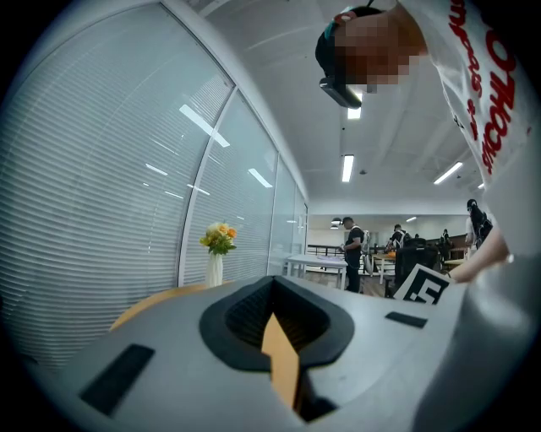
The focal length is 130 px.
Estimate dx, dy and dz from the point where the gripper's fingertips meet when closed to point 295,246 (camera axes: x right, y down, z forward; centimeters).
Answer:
(53.6, 60.8, 250.5)

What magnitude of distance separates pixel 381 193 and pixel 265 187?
13.855ft

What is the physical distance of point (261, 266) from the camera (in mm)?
1323

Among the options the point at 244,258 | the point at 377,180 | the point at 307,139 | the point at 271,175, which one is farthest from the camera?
the point at 377,180

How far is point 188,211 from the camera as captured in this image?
616 millimetres

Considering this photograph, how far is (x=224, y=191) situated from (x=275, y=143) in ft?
3.990

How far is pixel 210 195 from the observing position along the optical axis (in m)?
0.753

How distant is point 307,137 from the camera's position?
8.794ft

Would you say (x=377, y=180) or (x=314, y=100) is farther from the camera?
(x=377, y=180)

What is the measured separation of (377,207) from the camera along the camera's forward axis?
11.112 feet

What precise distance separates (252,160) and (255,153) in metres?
0.113

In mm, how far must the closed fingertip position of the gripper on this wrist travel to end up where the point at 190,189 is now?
704

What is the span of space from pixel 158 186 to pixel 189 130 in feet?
1.238

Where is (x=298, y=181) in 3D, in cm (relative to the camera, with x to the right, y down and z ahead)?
(68.5, -79.6, 289.4)

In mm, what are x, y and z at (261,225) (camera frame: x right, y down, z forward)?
(-85, 107, 1337)

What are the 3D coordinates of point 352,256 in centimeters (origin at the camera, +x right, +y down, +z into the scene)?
(147.2, 73.4, 196.3)

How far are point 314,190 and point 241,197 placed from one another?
12.612ft

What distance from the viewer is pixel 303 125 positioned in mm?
2366

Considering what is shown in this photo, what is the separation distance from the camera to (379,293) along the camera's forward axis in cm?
193.6

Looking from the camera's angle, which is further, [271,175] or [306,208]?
[306,208]

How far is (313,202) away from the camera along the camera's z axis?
4308 mm

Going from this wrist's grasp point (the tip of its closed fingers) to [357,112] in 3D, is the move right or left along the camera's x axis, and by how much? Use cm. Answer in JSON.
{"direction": "right", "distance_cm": 120.3}

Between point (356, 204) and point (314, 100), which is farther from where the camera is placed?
point (356, 204)

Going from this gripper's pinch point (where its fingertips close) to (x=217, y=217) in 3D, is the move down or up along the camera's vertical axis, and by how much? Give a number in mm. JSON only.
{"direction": "up", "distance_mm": 42}

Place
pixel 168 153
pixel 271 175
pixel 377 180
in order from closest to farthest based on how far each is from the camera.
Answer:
pixel 168 153 → pixel 271 175 → pixel 377 180

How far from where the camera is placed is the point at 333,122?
2187 millimetres

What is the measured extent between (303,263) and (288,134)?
2.411 metres
